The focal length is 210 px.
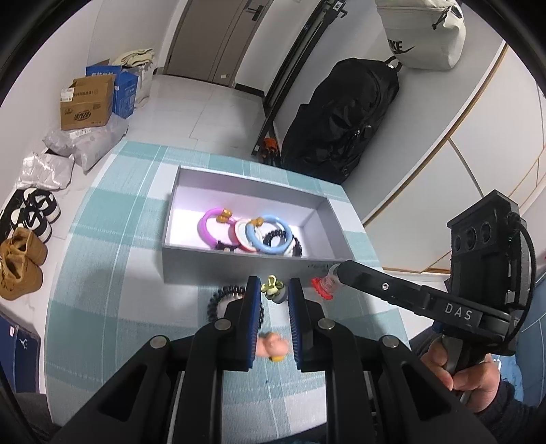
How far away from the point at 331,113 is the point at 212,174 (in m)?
0.39

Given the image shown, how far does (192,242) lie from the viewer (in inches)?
8.06

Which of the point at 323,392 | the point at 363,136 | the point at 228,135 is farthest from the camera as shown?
the point at 228,135

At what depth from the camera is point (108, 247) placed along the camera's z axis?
15.7cm

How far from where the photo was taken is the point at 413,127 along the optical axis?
1.203 ft

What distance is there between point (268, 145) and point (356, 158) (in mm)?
713

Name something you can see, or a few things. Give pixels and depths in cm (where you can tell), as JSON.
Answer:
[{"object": "black coil hair tie", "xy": [222, 301]}, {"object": "tabletop", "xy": [113, 260], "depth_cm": 15.4}, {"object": "blue bangle", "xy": [270, 236]}, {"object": "purple bangle", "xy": [213, 227]}, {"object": "grey box", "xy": [239, 263], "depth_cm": 16.0}, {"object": "small pink figure charm", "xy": [273, 347], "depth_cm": 15.5}]

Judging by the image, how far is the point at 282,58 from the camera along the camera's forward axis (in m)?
1.66

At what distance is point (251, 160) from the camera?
1.10m

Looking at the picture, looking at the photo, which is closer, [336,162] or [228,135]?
[336,162]

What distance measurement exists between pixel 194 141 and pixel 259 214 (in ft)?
3.25

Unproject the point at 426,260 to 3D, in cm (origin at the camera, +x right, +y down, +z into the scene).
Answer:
(76.1, 13.6, 83.4)

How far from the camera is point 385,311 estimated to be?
25.4cm

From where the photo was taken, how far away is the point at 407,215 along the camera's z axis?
0.52 m

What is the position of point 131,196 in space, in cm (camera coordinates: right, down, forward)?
(-16.4, -4.2, 20.2)

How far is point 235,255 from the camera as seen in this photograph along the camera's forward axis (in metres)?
0.15

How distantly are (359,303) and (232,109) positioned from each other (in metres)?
1.72

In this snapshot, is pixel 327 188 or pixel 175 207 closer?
pixel 175 207
